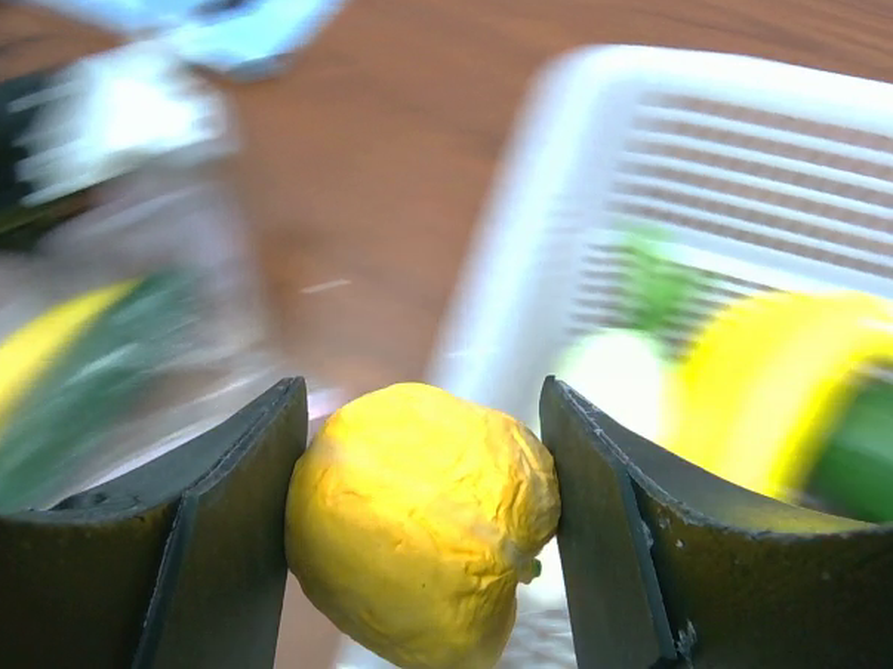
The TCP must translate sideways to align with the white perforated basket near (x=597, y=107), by 8.3 centimetres right.
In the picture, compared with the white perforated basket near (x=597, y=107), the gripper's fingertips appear lower.
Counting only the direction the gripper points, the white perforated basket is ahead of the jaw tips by 18.3 centimetres.
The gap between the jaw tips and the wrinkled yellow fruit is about 4.9 centimetres.
